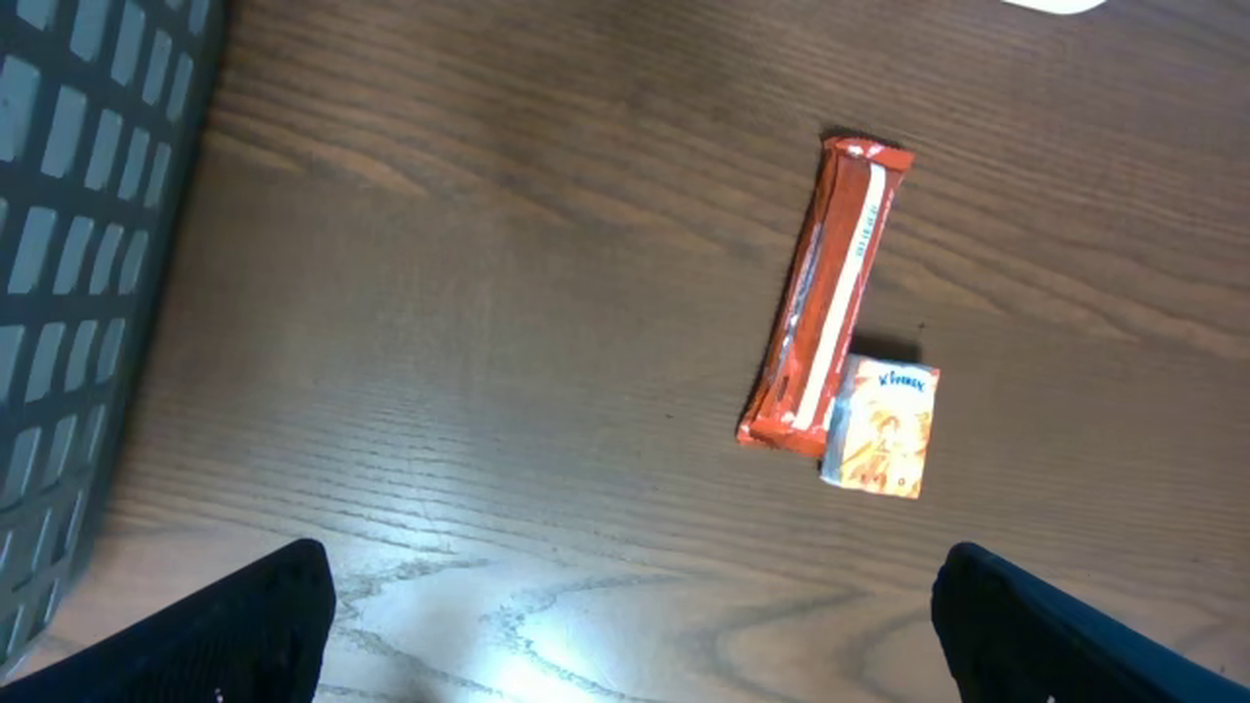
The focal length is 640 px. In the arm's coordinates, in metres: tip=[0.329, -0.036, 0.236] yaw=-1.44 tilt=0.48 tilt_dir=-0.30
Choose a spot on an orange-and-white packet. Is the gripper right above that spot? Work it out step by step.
Orange-and-white packet: pixel (788, 413)
Spot straight below the gripper: (525, 405)
Gap right in the picture ≈ 0.142 m
Gap up in the picture ≈ -0.005 m
Picture right, in the arm's axes = (cos(yaw), sin(yaw)) = (cos(-1.44), sin(-1.44)) = (0.130, -0.991)
Picture up, in the arm's axes = (-sin(yaw), cos(yaw)) = (0.991, 0.130)
Move = gap right · picture right + gap up · picture up = 0.142 · (0.130, -0.991) + (-0.005) · (0.991, 0.130) = (0.014, -0.141) m
Target = tip + move = (0.329, -0.036) + (0.014, -0.141) = (0.343, -0.177) m
Length of the move = √(0.014² + (-0.141)²) = 0.142 m
Lined up (within 0.02 m)? 0.142 ≥ 0.02, so no
